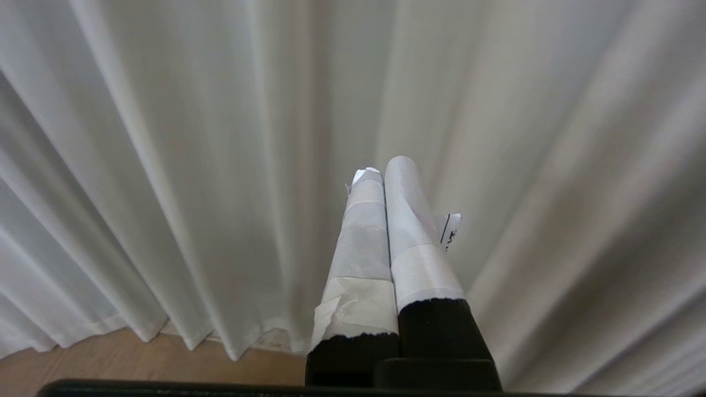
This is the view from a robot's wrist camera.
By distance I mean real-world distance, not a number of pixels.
Going straight from the spot at (359, 160) to the spot at (563, 324) covers 0.359 m.
Going straight from the spot at (370, 161) to the spot at (569, 314) covers 0.337 m.
Going straight from the spot at (551, 343) to the spot at (570, 342) covers 0.029 m.
In camera coordinates, the spot at (563, 324) has a depth of 0.484 m.
By my estimate, the spot at (370, 161) is 0.499 m from the camera.
In camera coordinates, the spot at (581, 322) has a depth of 0.463 m.
